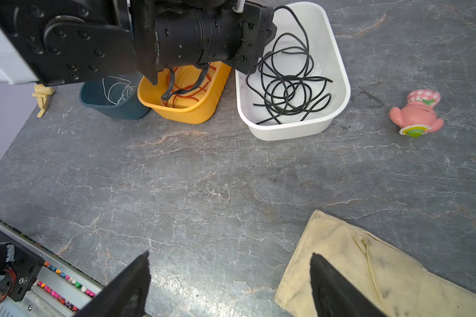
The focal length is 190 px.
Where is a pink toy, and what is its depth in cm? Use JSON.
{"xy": [416, 118], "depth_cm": 25.6}
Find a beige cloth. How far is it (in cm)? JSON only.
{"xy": [425, 303], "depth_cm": 20.8}
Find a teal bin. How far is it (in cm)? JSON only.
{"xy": [129, 109], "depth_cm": 39.5}
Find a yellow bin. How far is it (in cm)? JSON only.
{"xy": [194, 110], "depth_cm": 33.0}
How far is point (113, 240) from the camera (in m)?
0.346
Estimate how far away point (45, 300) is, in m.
0.340
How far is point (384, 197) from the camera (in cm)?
26.2
